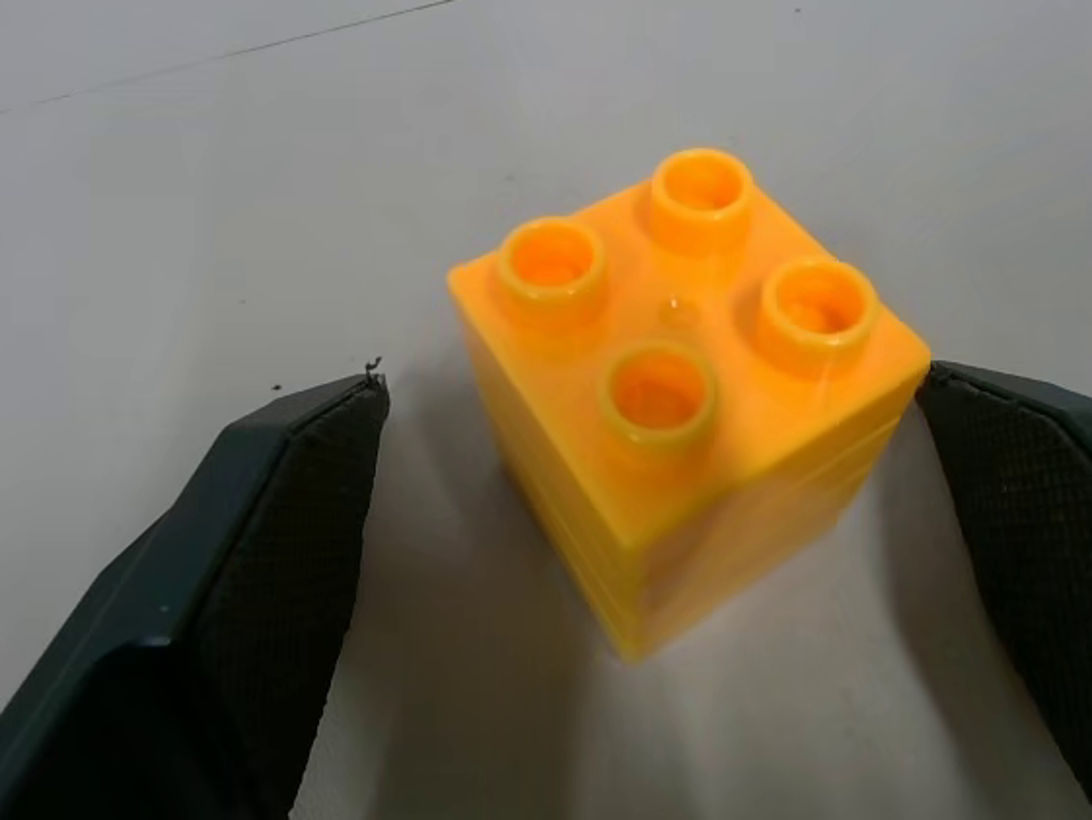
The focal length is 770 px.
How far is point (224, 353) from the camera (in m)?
0.110
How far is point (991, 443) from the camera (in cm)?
8.1
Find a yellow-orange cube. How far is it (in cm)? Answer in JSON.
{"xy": [697, 382], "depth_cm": 6.7}
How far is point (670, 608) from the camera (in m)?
0.073
